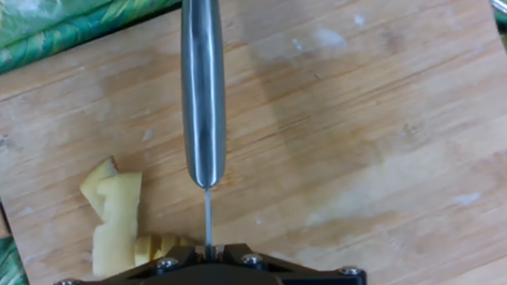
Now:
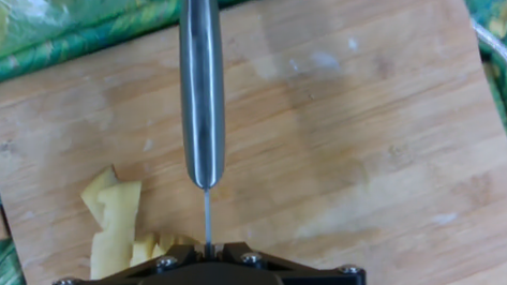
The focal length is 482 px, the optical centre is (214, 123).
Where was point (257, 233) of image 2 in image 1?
[266, 221]
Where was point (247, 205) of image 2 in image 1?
[254, 192]
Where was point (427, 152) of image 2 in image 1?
[444, 129]
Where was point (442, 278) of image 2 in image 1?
[468, 262]
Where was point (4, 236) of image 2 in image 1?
[5, 234]
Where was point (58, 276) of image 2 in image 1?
[59, 275]
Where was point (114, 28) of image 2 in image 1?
[106, 15]
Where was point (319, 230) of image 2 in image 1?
[333, 217]
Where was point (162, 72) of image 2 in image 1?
[160, 59]
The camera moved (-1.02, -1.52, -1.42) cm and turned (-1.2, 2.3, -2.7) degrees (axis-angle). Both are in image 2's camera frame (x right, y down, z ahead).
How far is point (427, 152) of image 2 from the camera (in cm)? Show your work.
Same point in image 1: (444, 129)
Lens distortion: small
Without the rotation = (444, 129) rotated by (1.2, -2.3, 2.7) degrees = (420, 129)
Parallax in y = 129 - 152 = -23 px
Pixels from centre = 129 - 123 = 6 px
Depth = (focal length × move down - pixels from centre × move ahead) / parallax = (482 × (-1.52) - 6 × (-1.42)) / (-23) = (-732.64 - (-8.52)) / (-23) = -724.12 / (-23) = 31.5 cm
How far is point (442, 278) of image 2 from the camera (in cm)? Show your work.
Same point in image 1: (468, 262)
Lens distortion: small
Without the rotation = (468, 262) rotated by (1.2, -2.3, 2.7) degrees = (436, 260)
Parallax in y = 260 - 278 = -18 px
Pixels from centre = 260 - 123 = 137 px
Depth = (focal length × move down - pixels from centre × move ahead) / parallax = (482 × (-1.52) - 137 × (-1.42)) / (-18) = (-732.64 - (-194.54)) / (-18) = -538.1 / (-18) = 29.9 cm
